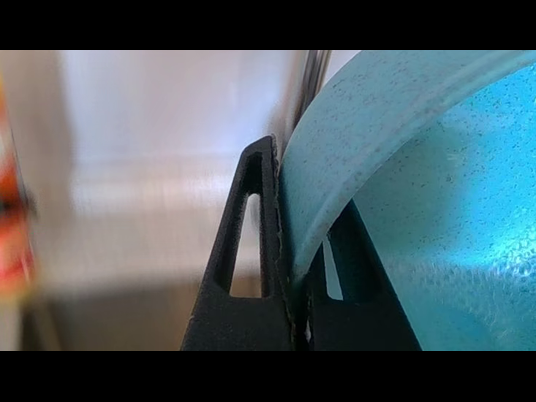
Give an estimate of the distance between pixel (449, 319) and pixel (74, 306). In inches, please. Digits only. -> 14.1
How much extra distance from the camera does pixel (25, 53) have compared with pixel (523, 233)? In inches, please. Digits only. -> 8.2
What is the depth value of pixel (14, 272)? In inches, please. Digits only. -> 14.8
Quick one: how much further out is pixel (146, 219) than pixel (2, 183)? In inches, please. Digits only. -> 6.2
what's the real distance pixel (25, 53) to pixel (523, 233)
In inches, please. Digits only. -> 15.6
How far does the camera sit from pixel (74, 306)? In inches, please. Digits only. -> 17.3
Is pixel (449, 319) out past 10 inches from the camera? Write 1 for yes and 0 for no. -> 0
